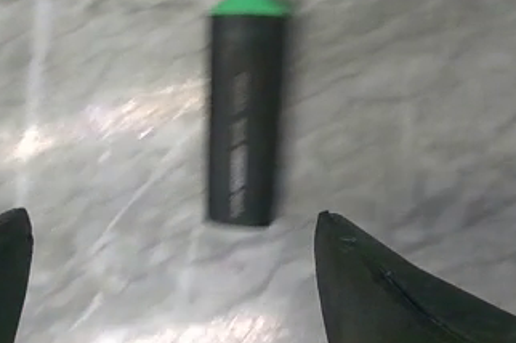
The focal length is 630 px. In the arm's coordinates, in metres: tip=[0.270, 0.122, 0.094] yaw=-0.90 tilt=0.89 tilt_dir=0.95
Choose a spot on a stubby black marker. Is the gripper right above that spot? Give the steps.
Stubby black marker: at (249, 20)
Spot straight below the gripper: (245, 200)
Error right in the picture ~ 0.002 m
Error up in the picture ~ 0.061 m
Picture right, in the arm's axes = (cos(yaw), sin(yaw)) = (cos(-0.90), sin(-0.90)) = (0.622, -0.783)
Picture up, in the arm's axes = (-sin(yaw), cos(yaw)) = (0.783, 0.622)
Move = error right * picture right + error up * picture up = 0.002 * (0.622, -0.783) + 0.061 * (0.783, 0.622) = (0.049, 0.036) m
Target = tip + move = (0.270, 0.122) + (0.049, 0.036) = (0.319, 0.158) m
Length of the move = sqrt(0.049**2 + 0.036**2) = 0.061 m
Lined up (within 0.02 m)? 0.061 >= 0.02, so no
